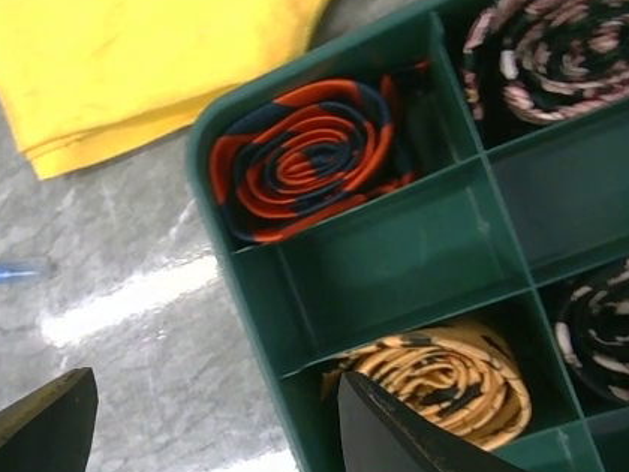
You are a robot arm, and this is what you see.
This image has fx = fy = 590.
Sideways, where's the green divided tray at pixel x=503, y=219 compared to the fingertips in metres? 0.119 meters to the right or so.
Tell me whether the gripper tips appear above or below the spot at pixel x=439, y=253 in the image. The gripper tips appear below the spot at pixel x=439, y=253 in the image.
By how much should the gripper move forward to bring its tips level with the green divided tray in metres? 0.109 meters from the fingertips.
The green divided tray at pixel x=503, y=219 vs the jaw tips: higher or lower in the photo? In the photo, the green divided tray at pixel x=503, y=219 appears higher than the jaw tips.
